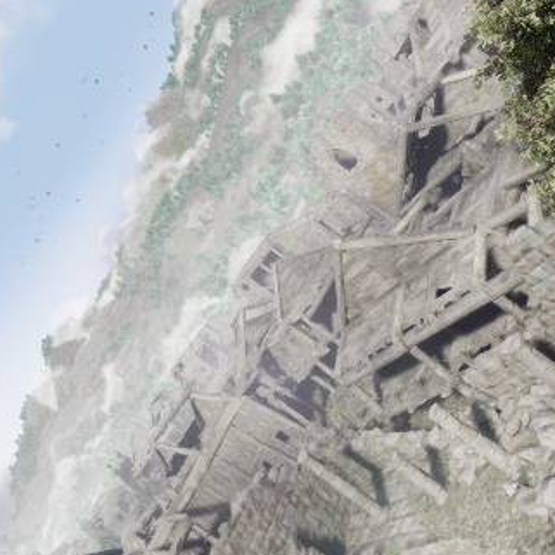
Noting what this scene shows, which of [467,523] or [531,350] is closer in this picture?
[531,350]

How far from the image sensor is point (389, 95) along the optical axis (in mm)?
78872

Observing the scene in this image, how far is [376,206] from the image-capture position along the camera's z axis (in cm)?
5530

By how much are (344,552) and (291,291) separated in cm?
2374

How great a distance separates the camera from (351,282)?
25.0m

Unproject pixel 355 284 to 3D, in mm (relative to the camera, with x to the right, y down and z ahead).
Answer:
(3202, 369, 25019)

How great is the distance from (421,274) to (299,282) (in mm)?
22087

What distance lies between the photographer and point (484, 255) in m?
20.2

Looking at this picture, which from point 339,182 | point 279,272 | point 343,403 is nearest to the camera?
point 343,403

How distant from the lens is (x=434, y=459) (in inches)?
861

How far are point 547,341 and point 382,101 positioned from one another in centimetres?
6762

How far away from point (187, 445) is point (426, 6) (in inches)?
1370

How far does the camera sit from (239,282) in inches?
2640

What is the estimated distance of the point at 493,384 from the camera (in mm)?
18711

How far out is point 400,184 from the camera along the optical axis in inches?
1254

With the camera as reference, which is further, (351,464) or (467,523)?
(351,464)

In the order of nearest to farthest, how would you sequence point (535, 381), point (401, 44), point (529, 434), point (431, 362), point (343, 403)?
point (529, 434)
point (535, 381)
point (431, 362)
point (343, 403)
point (401, 44)

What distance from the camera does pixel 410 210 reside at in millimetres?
29795

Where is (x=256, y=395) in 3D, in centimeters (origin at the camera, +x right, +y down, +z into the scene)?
(-203, 1045, 4863)

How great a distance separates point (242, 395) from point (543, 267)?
25528 millimetres

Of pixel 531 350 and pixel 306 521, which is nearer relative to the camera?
pixel 531 350

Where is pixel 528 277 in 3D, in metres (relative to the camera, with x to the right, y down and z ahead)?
(6.44, 0.07, 15.94)

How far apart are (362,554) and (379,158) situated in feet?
129
